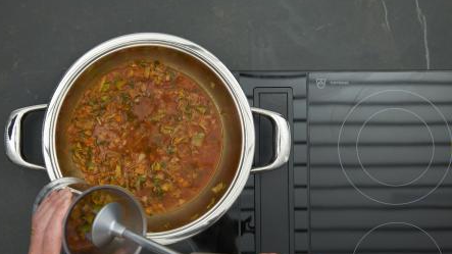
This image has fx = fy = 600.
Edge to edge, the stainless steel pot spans 34.0cm.
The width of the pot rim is 24.6cm.
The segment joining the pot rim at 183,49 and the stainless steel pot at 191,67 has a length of 5.2cm.
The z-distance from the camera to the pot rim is 73.2cm.
